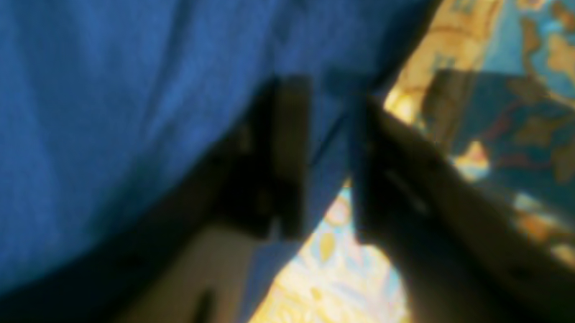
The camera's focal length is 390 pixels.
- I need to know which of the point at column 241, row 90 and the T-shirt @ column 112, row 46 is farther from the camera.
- The T-shirt @ column 112, row 46.
